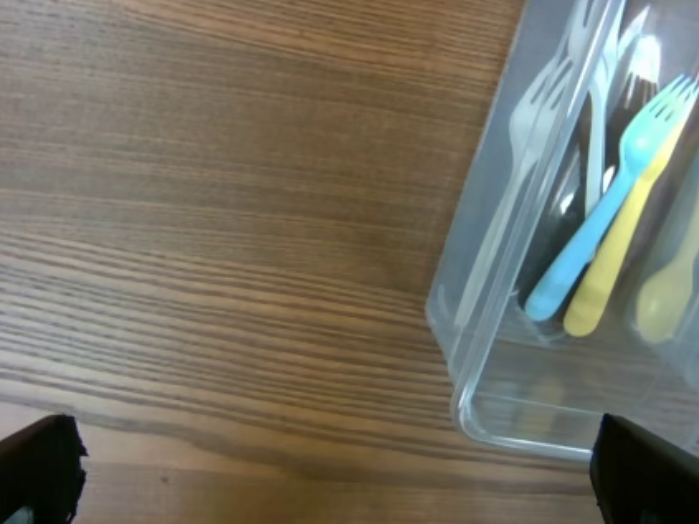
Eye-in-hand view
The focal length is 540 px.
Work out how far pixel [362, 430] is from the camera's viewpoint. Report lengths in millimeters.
Around 362 millimeters.
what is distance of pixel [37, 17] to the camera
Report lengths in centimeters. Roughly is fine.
Depth: 26 centimeters.
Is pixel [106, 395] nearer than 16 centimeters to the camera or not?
No
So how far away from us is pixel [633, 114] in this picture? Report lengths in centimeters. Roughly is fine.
I'd estimate 31 centimeters.
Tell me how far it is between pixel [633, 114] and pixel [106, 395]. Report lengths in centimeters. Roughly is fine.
My estimate is 36 centimeters.
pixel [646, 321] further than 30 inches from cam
No
